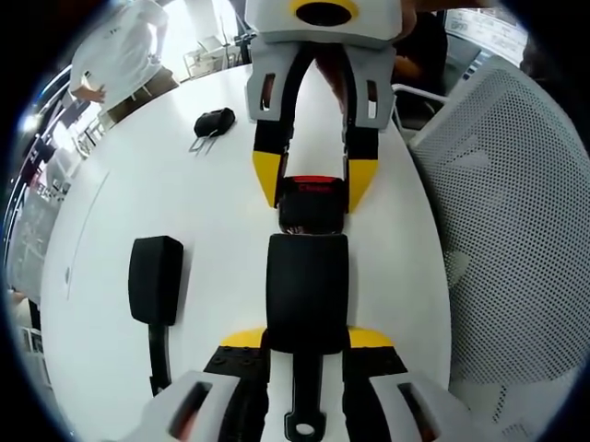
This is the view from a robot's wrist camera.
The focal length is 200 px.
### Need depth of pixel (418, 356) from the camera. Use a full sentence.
From the viewpoint of this photo, pixel (418, 356) is 0.108 metres away.

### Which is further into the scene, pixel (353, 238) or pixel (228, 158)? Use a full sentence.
Between pixel (228, 158) and pixel (353, 238), the one that lies farther from the camera is pixel (228, 158).

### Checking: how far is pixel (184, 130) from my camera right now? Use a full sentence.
The camera sees pixel (184, 130) at a depth of 0.248 metres.

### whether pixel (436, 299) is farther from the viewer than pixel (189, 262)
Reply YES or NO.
NO

